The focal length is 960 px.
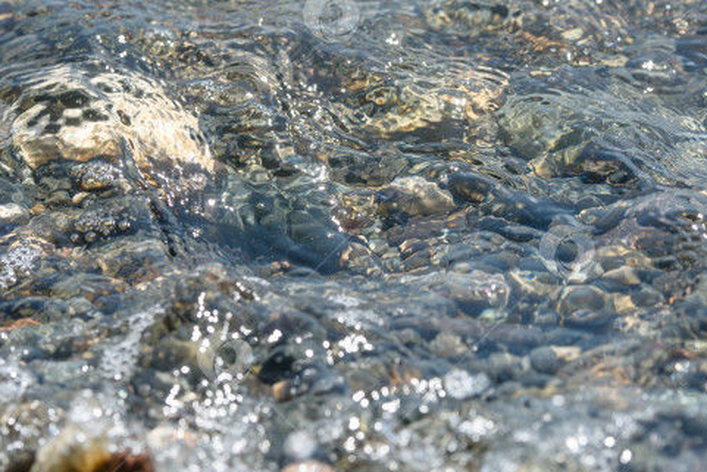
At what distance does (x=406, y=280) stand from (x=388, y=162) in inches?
30.5

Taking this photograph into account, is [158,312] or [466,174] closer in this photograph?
[158,312]

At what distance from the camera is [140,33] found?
4.75 meters

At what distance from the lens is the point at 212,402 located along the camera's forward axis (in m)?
2.92

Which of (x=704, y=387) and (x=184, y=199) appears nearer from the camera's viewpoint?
(x=704, y=387)

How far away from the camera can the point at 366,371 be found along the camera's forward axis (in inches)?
119

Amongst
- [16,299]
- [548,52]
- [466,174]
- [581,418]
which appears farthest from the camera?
[548,52]

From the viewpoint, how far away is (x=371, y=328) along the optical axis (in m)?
3.19

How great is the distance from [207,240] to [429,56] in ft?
5.52

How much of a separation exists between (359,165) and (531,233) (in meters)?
0.81

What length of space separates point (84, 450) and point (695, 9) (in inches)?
163

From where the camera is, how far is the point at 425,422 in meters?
2.86

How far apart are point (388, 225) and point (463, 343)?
2.57ft

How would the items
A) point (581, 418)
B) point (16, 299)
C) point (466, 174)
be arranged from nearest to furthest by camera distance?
point (581, 418) → point (16, 299) → point (466, 174)

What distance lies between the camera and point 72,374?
3.01 metres

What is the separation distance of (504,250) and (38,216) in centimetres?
181

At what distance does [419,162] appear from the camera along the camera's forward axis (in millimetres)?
4097

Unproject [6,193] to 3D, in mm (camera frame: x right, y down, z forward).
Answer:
(-1412, -174, 3872)

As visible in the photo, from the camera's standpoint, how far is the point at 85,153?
3.96 metres

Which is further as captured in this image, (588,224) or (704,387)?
(588,224)

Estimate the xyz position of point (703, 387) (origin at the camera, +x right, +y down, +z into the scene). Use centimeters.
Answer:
(107, 46, 299)

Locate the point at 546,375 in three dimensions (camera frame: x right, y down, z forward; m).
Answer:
(0.60, 0.44, 3.04)

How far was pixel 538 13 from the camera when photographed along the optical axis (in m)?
5.10
